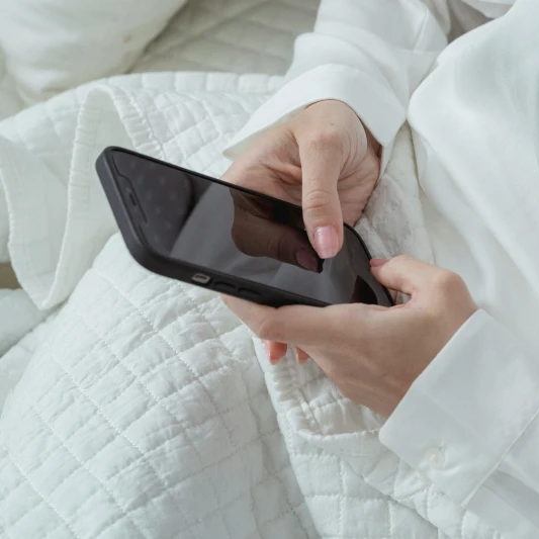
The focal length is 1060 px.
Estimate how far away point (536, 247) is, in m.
0.556
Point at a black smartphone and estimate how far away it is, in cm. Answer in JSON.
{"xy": [230, 238], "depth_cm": 49.6}
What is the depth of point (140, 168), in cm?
48.4
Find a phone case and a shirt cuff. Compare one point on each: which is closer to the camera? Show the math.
Phone case: pixel (182, 268), depth ≈ 45.4 cm
Shirt cuff: pixel (469, 408), depth ≈ 51.9 cm
Comparison: 45.4 < 51.9
Answer: phone case
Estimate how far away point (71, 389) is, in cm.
56.3
